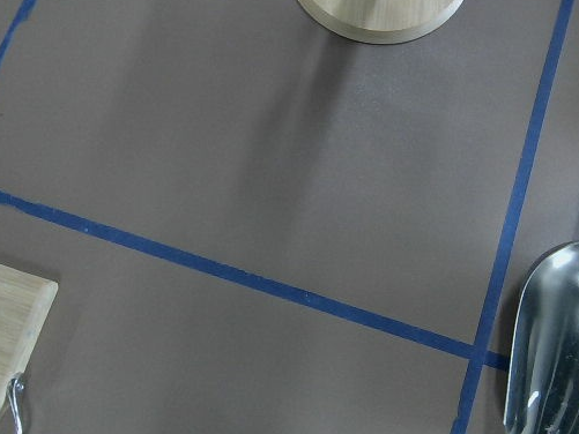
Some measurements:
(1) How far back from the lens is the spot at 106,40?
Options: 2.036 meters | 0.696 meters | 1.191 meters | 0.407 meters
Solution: 0.407 meters
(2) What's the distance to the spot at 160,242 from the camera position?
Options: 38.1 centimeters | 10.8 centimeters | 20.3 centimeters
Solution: 38.1 centimeters
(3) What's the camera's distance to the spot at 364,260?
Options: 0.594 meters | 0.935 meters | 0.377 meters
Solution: 0.377 meters
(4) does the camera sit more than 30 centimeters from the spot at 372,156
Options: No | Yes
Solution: Yes
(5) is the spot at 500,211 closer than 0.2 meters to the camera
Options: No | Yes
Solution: No
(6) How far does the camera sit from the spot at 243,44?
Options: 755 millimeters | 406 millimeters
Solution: 406 millimeters
